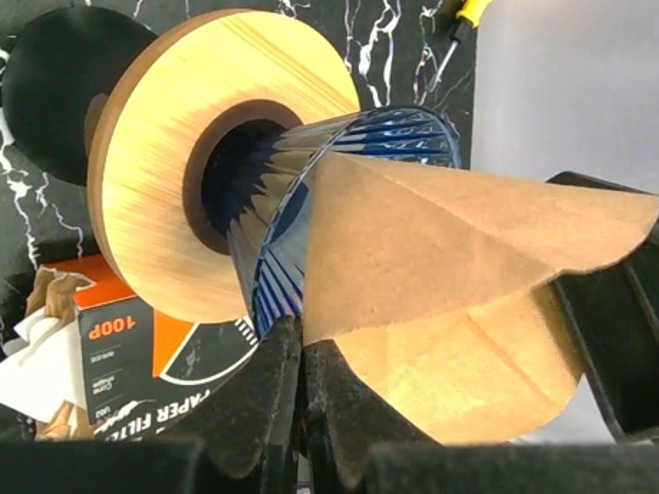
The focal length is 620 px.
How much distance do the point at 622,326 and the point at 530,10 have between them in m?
0.416

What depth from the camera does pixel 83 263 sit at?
1.122 ft

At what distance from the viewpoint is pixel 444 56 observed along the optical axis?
52.4cm

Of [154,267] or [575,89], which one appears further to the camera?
[575,89]

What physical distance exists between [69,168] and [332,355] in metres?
0.230

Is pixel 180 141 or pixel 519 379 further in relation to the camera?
pixel 180 141

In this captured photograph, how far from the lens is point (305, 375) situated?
0.395 feet

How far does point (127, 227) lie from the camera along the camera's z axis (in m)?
0.205

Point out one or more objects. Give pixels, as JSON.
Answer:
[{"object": "glass", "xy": [287, 193]}]

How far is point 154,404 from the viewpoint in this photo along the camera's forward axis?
36.3 cm

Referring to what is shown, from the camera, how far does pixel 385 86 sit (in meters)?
0.488

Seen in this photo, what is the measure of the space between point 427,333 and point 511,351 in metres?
0.031

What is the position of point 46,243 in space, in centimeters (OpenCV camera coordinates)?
(-15.6, -0.2, 33.7)

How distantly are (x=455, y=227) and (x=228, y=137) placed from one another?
0.110 metres

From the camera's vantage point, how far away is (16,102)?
0.288m

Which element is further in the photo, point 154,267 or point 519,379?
point 154,267

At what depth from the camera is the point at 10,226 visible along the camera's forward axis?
0.320 meters

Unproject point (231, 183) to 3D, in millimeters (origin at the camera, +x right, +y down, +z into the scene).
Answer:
(-33, -22, 209)
